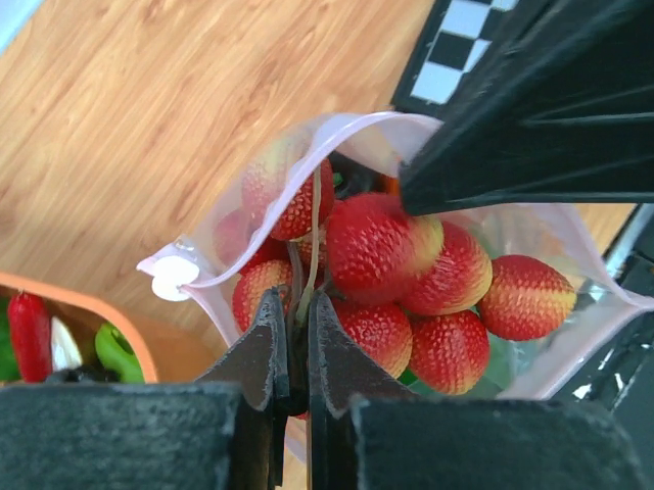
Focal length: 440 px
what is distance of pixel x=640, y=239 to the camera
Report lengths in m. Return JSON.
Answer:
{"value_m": 0.397}
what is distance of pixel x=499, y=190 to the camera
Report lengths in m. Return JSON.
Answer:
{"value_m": 0.120}
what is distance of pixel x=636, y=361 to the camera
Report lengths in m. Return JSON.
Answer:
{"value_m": 0.379}
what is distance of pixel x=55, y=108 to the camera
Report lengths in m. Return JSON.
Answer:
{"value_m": 0.513}
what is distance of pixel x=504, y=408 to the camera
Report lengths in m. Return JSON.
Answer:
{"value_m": 0.034}
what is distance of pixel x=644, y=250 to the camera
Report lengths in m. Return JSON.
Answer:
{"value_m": 0.393}
